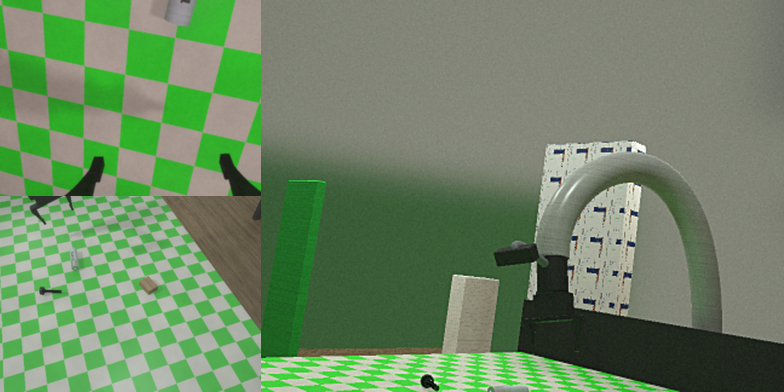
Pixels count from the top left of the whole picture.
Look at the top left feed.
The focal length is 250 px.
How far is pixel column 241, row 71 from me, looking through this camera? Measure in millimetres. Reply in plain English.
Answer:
Pixel column 241, row 71 is at a depth of 179 mm.
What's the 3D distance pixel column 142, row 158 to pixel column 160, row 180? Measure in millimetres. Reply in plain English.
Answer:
Pixel column 142, row 158 and pixel column 160, row 180 sit about 30 mm from each other.
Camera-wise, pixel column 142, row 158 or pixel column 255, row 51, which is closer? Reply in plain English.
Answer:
Of pixel column 142, row 158 and pixel column 255, row 51, the one in front from the camera's view is pixel column 255, row 51.
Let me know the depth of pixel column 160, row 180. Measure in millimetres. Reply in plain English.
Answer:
Pixel column 160, row 180 sits 241 mm from the camera.
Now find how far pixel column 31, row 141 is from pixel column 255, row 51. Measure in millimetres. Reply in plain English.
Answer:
A straight line from pixel column 255, row 51 to pixel column 31, row 141 would be 232 mm long.
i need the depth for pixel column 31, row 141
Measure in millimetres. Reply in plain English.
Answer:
The distance between the camera and pixel column 31, row 141 comes out to 275 mm.
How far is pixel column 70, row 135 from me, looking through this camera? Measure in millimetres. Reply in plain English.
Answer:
In camera coordinates, pixel column 70, row 135 has a depth of 255 mm.
